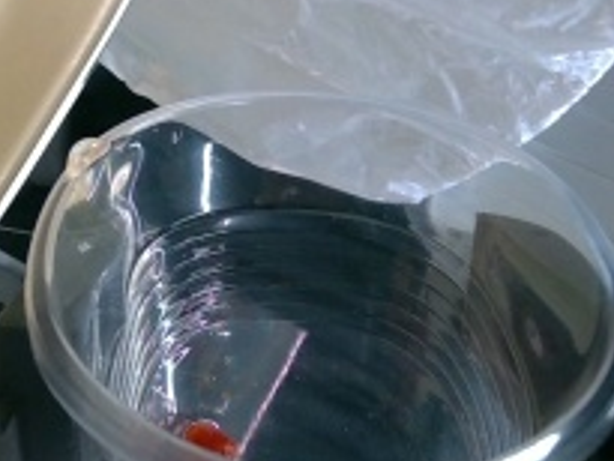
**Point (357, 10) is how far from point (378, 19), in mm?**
Best guess: 6 millimeters.

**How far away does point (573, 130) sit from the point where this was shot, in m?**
Its depth is about 0.374 meters.

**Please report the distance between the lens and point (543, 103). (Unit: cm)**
The camera is 18.2 centimeters from point (543, 103).

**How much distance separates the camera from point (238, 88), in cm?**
Close to 22.7 centimeters.

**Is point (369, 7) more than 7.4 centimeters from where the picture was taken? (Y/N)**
Y

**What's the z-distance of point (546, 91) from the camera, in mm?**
178 millimeters from the camera.

